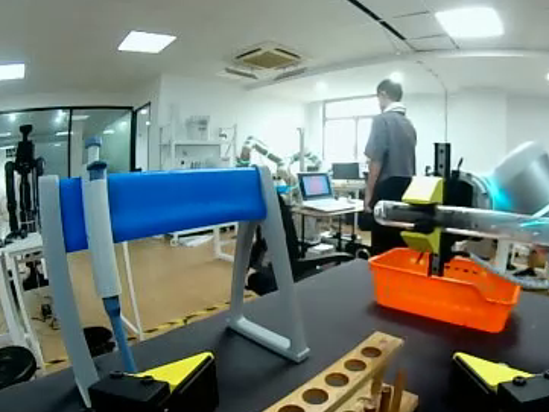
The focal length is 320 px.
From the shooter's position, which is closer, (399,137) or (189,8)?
(399,137)

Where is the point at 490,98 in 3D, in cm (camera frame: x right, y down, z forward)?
(332.8, -185.5, 412.2)

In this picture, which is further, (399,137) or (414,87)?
(414,87)

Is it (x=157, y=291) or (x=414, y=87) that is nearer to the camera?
(x=157, y=291)

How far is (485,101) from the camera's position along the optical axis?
4.182m

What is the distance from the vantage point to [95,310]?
2.277 m

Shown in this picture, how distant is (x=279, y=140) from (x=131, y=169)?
2844 millimetres

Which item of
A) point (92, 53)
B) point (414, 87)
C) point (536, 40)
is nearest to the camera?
point (536, 40)

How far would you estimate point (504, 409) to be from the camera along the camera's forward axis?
52 mm

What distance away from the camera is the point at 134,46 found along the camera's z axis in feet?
10.935

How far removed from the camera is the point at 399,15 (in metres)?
2.652

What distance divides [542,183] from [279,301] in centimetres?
52.7

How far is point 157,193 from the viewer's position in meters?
0.329

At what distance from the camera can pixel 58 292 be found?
23.5 cm

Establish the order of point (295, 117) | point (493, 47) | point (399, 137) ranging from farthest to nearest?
point (295, 117) > point (493, 47) > point (399, 137)

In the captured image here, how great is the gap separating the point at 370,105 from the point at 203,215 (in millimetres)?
5958

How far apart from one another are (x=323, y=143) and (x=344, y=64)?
232.5 cm

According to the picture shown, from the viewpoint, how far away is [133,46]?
3315 millimetres

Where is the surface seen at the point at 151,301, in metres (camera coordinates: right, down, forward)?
(-1.051, 0.758, 2.475)

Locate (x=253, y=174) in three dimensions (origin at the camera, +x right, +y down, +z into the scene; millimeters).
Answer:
(-29, -42, 429)

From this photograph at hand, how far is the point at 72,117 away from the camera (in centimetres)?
472.8

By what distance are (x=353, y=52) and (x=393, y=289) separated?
4027mm

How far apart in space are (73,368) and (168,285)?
9.231 feet
